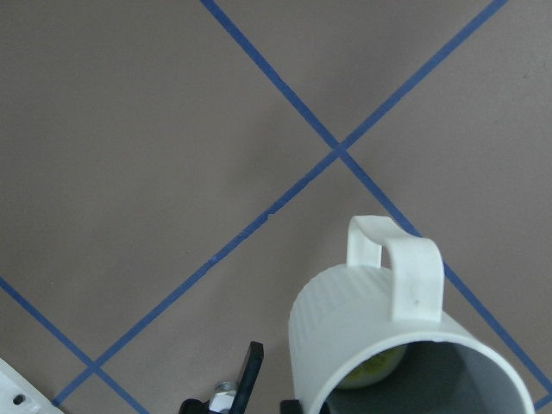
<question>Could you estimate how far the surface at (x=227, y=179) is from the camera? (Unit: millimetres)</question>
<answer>438</answer>
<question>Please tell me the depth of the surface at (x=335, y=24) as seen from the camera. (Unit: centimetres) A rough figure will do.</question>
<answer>40</answer>
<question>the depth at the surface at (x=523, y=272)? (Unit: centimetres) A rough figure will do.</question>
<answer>45</answer>
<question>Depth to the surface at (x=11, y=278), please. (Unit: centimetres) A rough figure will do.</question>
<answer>47</answer>
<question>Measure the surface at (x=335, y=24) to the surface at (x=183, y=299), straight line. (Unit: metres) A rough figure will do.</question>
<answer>0.34</answer>
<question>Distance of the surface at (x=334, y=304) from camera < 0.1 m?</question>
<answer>No.</answer>
